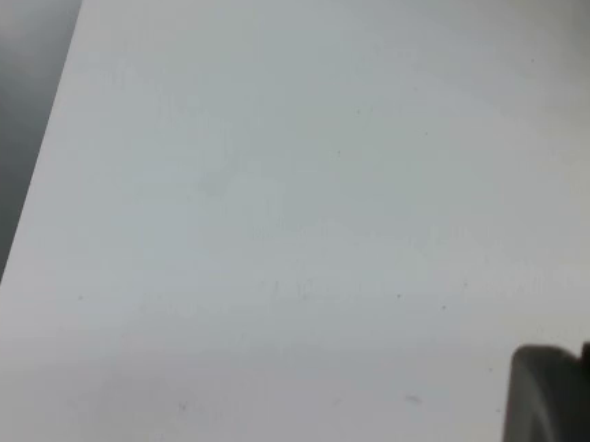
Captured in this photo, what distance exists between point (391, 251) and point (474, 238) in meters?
0.038

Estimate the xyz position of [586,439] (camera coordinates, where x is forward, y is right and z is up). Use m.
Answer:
(0.086, 0.029, -0.022)

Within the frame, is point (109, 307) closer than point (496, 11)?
Yes

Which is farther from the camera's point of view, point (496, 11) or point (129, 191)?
point (496, 11)

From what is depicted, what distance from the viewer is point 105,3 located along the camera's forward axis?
0.506 m

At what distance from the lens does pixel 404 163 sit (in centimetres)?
39.9

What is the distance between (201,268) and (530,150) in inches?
7.18

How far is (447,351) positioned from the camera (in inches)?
12.29

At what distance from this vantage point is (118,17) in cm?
49.5

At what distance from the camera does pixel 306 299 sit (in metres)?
0.327

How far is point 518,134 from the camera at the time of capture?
426 millimetres

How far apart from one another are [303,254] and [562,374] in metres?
0.246

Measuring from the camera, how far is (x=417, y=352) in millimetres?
310

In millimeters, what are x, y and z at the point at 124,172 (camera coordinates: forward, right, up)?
(380, -79, 23)

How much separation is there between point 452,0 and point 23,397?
37.8 centimetres

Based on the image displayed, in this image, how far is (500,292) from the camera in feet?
1.106

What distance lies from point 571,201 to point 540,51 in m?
0.138

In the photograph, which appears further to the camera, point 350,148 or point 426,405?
point 350,148

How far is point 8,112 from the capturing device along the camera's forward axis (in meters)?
0.626

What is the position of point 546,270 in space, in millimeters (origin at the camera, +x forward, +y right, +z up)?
(349, 103, -20)

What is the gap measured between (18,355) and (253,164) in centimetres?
14.4
